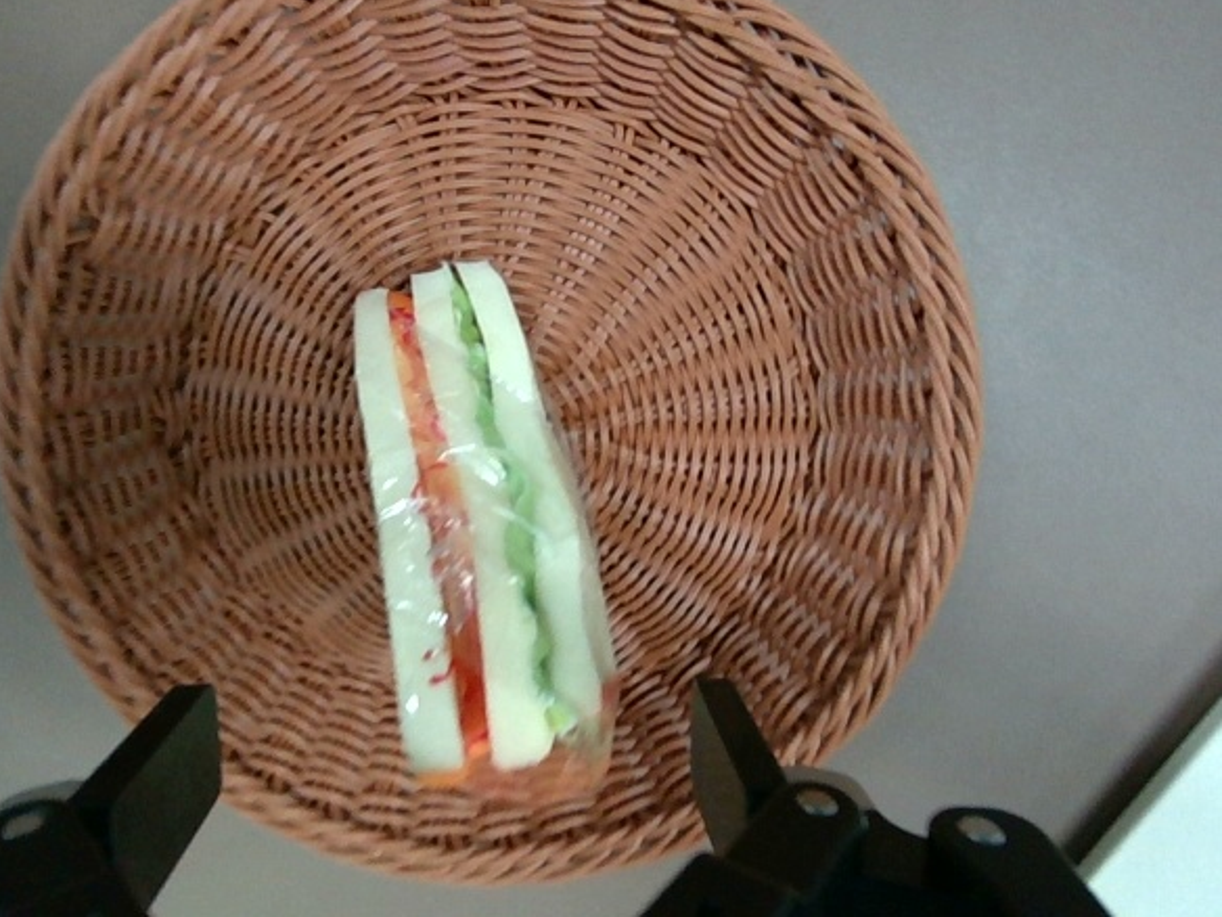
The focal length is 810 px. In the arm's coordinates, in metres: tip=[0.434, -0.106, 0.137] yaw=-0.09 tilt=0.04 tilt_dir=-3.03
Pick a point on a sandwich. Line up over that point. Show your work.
Sandwich: pixel (490, 566)
Going straight down, the gripper lands at: (506, 649)
Error right in the picture ≈ -0.005 m
Error up in the picture ≈ 0.014 m
Picture right, in the arm's axes = (cos(yaw), sin(yaw)) = (cos(-0.09), sin(-0.09)) = (0.996, -0.090)
Picture up, in the arm's axes = (-sin(yaw), cos(yaw)) = (0.090, 0.996)
Move = error right × picture right + error up × picture up = -0.005 × (0.996, -0.090) + 0.014 × (0.090, 0.996) = (-0.004, 0.014) m
Goal = tip + move = (0.434, -0.106) + (-0.004, 0.014) = (0.430, -0.092) m
Length of the move = √((-0.004)² + 0.014²) = 0.015 m
Lined up to begin with (within 0.02 m)? 0.015 < 0.02, so yes
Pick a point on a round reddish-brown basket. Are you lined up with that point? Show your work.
Round reddish-brown basket: pixel (559, 99)
Going straight down, the gripper lands at: (506, 649)
Error right in the picture ≈ 0.010 m
Error up in the picture ≈ 0.136 m
Picture right, in the arm's axes = (cos(yaw), sin(yaw)) = (cos(-0.09), sin(-0.09)) = (0.996, -0.090)
Picture up, in the arm's axes = (-sin(yaw), cos(yaw)) = (0.090, 0.996)
Move = error right × picture right + error up × picture up = 0.010 × (0.996, -0.090) + 0.136 × (0.090, 0.996) = (0.022, 0.135) m
Goal = tip + move = (0.434, -0.106) + (0.022, 0.135) = (0.456, 0.029) m
Length of the move = √(0.022² + 0.135²) = 0.137 m
Lined up (within 0.02 m)? 0.137 ≥ 0.02, so no
